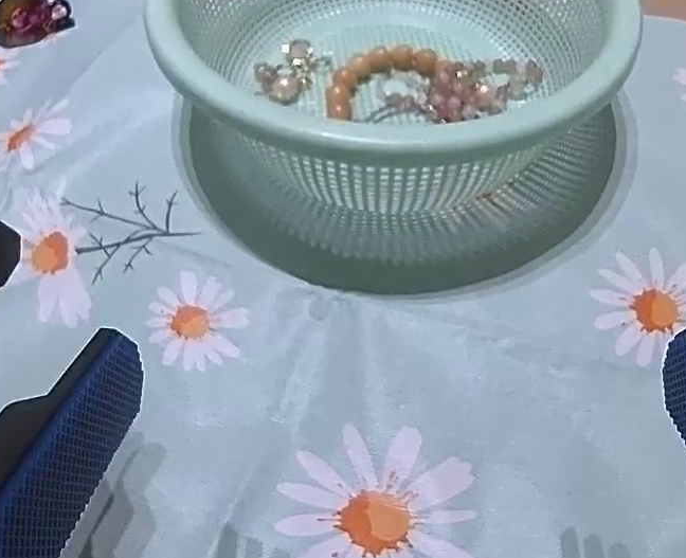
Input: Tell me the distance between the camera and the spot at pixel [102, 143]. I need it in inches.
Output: I'd estimate 11.5 inches.
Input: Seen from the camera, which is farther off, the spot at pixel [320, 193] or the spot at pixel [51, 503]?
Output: The spot at pixel [320, 193] lies farther out.
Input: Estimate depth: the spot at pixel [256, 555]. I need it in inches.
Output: Looks like 7.7 inches.
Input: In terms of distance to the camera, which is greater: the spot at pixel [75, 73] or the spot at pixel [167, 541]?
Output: The spot at pixel [75, 73] lies farther out.
